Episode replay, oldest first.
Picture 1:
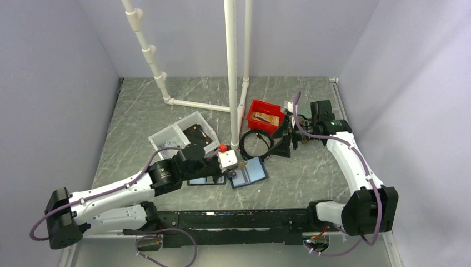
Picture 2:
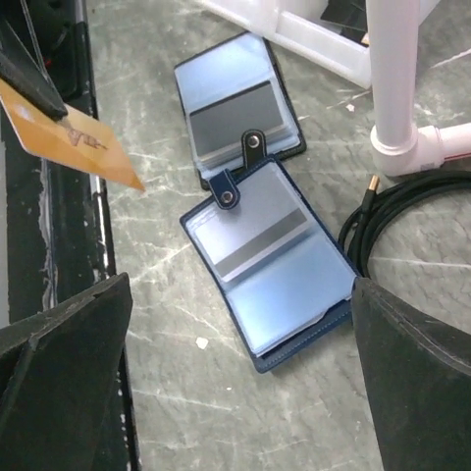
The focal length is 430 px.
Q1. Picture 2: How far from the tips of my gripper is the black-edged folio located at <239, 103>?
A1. 29.2cm.

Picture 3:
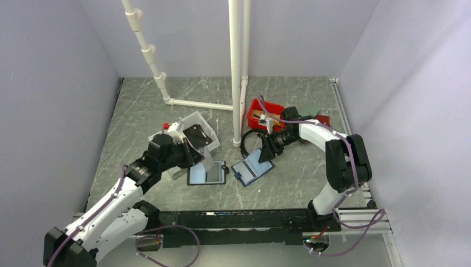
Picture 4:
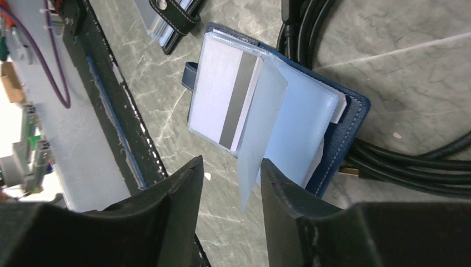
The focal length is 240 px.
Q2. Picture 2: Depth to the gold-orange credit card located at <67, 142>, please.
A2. 20.9cm.

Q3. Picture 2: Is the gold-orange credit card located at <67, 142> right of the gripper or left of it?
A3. Left.

